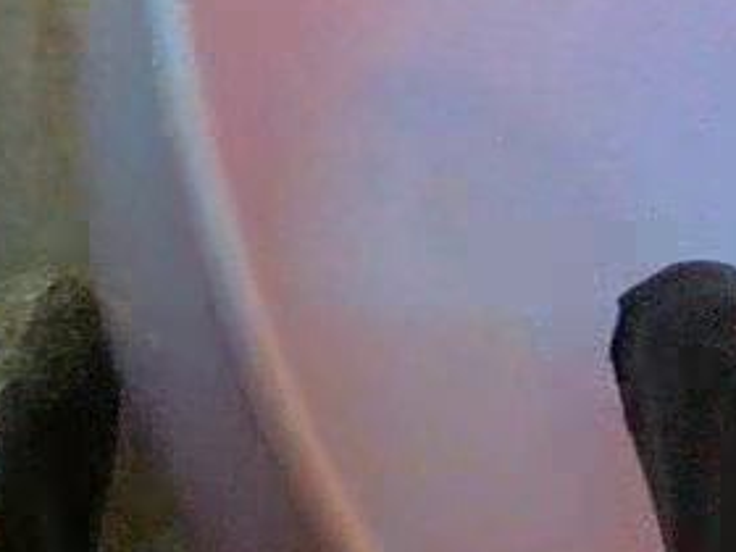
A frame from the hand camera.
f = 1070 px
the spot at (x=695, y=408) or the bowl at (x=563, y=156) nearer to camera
spot at (x=695, y=408)
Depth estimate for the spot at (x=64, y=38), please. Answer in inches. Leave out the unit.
4.6
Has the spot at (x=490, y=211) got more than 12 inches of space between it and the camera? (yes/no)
no
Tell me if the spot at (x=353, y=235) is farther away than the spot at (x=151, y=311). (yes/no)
yes
